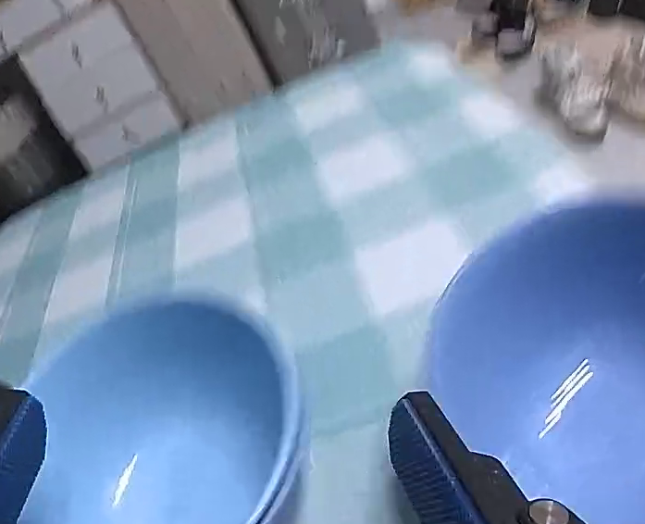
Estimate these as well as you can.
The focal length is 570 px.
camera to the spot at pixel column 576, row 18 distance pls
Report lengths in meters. 1.560 m.
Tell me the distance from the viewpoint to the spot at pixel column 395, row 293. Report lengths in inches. 15.1 in.
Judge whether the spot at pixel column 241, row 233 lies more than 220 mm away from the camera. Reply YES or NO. YES.
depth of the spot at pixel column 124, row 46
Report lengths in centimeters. 152.1 cm.
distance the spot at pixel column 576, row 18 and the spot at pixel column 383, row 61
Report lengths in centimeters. 127.1 cm.
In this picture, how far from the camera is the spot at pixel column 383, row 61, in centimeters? 67.5 cm.
